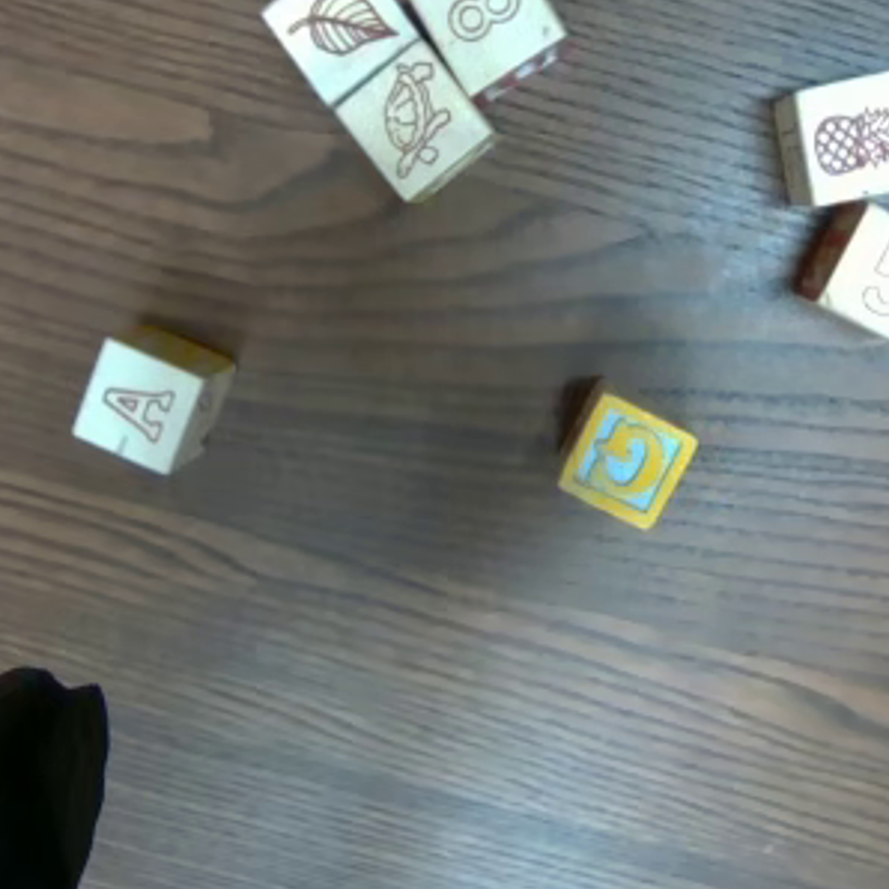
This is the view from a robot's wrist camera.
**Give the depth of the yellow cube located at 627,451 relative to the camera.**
26.5 centimeters

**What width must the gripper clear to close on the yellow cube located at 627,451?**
3.0 centimeters

